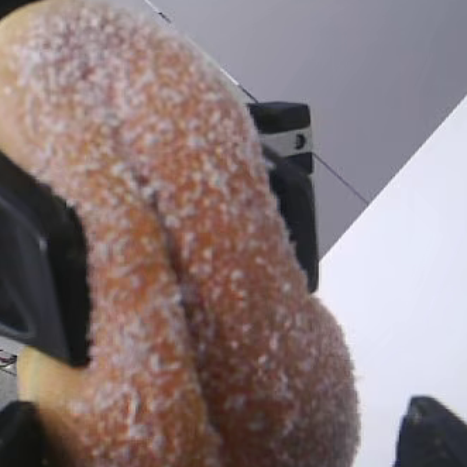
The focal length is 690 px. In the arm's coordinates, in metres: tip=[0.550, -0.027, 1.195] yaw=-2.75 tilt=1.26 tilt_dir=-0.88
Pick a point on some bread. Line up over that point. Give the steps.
Bread: pixel (202, 440)
Going straight down, the gripper lands at: (216, 418)
Gap right in the image ≈ 0.008 m, ignoring height (the point only appears left of the landing spot because of the viewpoint)
Gap up in the image ≈ -0.012 m
Image right, in the arm's axes = (cos(yaw), sin(yaw)) = (cos(-2.75), sin(-2.75)) = (-0.924, -0.382)
Image up, in the arm's axes = (-sin(yaw), cos(yaw)) = (0.382, -0.924)
Move = gap right × image right + gap up × image up = 0.008 × (-0.924, -0.382) + (-0.012) × (0.382, -0.924) = (-0.012, 0.008) m
Target = tip + move = (0.550, -0.027) + (-0.012, 0.008) = (0.538, -0.019) m
Distance to move = √((-0.012)² + 0.008²) = 0.014 m
Lined up to begin with (within 0.02 m)? 0.014 < 0.02, so yes
